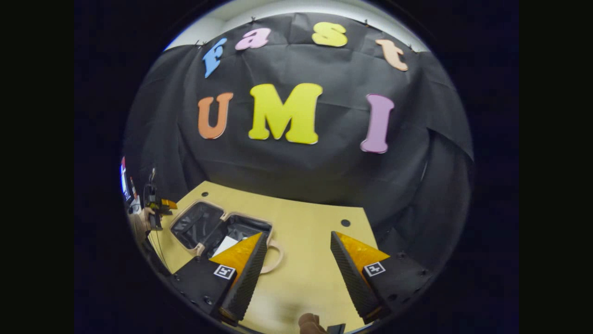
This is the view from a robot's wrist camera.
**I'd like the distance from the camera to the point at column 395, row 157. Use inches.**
Maybe 25.4in.

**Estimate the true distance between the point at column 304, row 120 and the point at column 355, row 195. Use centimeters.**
About 50.1cm apart.

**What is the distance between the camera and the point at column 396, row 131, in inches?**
The camera is 23.1in from the point at column 396, row 131.

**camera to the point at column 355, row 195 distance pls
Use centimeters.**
Its depth is about 77.4cm.

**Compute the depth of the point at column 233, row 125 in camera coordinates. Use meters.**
Looks like 0.714m.

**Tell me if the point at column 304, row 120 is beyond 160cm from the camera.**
no

